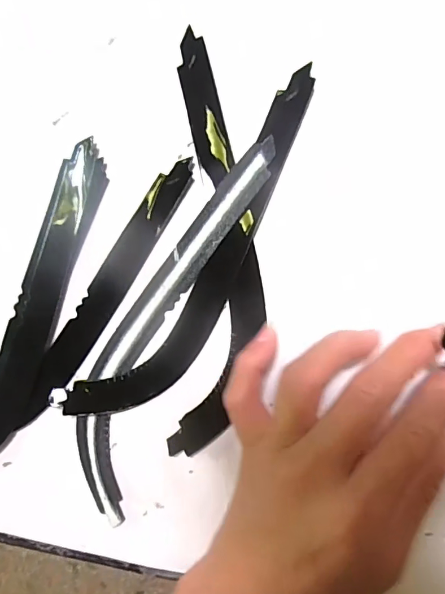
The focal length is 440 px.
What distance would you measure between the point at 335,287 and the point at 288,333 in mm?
34

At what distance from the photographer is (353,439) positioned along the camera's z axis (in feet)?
0.550

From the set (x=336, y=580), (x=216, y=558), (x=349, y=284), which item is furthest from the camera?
(x=349, y=284)

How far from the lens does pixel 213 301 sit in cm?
22.2

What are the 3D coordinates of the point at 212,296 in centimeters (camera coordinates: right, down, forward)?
(-0.5, 0.0, 22.1)

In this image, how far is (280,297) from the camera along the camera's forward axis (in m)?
0.221

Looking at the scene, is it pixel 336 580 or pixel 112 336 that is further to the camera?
pixel 112 336

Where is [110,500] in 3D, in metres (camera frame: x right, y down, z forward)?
(-0.058, 0.106, 0.231)

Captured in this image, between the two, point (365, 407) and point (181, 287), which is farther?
point (181, 287)

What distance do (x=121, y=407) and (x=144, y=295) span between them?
60 millimetres

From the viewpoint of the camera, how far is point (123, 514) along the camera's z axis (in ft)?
0.764

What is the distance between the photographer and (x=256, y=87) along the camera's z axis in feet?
0.715

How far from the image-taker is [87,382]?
0.235 m

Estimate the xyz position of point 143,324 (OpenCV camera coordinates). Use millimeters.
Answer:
(-41, 14, 229)

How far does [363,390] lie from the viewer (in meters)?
0.174

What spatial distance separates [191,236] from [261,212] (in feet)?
0.119

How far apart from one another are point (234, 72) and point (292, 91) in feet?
0.100

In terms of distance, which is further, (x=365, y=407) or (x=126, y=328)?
(x=126, y=328)

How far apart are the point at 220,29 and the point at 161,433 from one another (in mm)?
203

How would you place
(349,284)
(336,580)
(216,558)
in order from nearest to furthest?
(336,580)
(216,558)
(349,284)

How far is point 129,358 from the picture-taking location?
23.1 cm

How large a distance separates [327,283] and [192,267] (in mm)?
69

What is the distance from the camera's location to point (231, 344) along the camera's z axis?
0.221 meters
